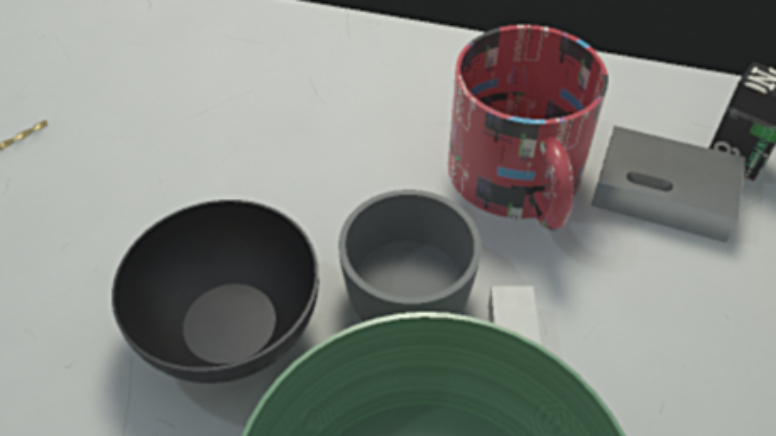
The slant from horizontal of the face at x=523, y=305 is 0°.
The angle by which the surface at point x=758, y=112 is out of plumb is 0°.
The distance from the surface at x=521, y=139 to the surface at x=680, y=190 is 0.098 m.
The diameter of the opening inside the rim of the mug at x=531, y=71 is 0.073 m.
